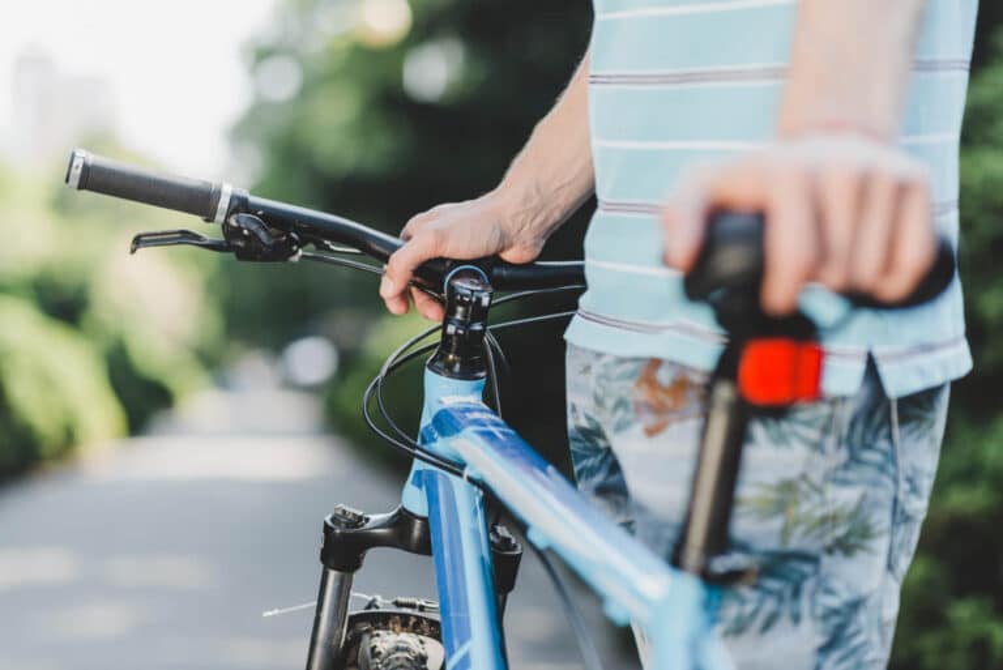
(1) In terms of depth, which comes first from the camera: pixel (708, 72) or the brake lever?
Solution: Pixel (708, 72)
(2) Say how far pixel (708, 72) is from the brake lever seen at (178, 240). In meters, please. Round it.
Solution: ~0.5 m
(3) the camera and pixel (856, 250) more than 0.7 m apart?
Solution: Yes
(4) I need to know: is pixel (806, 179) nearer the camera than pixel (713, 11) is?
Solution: Yes
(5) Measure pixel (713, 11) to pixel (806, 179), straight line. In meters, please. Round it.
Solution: ~0.3 m
